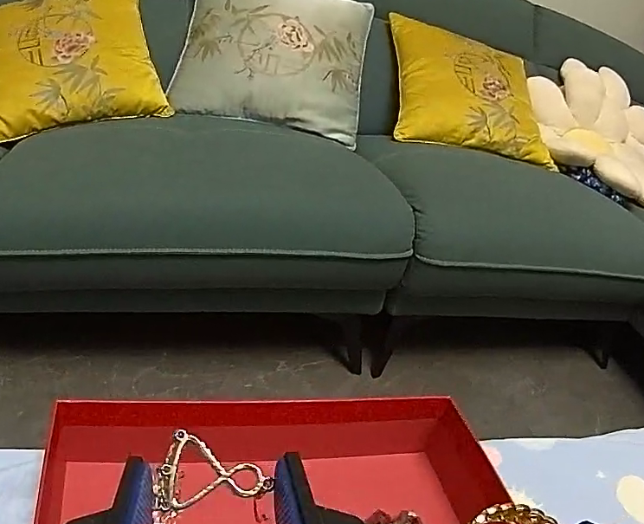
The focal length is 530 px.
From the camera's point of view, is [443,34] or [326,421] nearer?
[326,421]

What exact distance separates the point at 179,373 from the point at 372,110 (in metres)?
0.76

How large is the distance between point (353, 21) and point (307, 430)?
1.11 meters

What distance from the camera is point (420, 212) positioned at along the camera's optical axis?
901 mm

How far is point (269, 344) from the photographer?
43.13 inches

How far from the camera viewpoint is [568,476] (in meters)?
0.34

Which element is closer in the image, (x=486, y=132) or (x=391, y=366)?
(x=391, y=366)

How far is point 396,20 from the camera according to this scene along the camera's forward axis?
4.337ft

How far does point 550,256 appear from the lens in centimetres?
95.2

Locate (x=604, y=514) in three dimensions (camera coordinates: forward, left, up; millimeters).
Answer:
(316, -212, -166)

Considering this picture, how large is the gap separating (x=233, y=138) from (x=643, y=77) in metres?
1.66

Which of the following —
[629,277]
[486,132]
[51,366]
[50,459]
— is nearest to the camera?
[50,459]

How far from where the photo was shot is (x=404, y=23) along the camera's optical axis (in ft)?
4.31

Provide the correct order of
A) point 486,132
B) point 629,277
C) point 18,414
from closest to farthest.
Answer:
1. point 18,414
2. point 629,277
3. point 486,132

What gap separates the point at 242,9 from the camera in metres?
1.11

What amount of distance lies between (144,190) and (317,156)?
0.34 m

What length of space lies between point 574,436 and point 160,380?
0.86m

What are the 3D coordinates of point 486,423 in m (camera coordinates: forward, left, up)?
(0.997, -0.334, -0.305)

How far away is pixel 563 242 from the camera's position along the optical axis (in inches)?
38.08

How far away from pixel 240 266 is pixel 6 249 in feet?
1.14

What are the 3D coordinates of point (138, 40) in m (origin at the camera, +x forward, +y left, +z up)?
(1.075, 0.381, 0.506)

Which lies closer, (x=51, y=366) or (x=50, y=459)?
(x=50, y=459)

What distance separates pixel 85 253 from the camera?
0.71m
